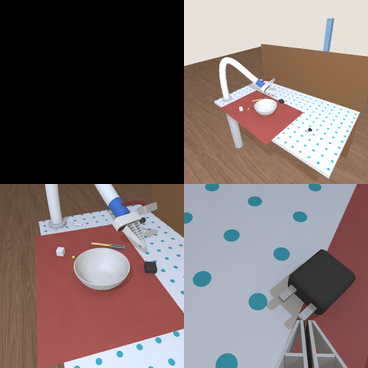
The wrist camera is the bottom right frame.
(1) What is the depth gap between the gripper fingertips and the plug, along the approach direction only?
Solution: roughly 6.0 centimeters
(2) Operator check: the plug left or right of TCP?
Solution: right
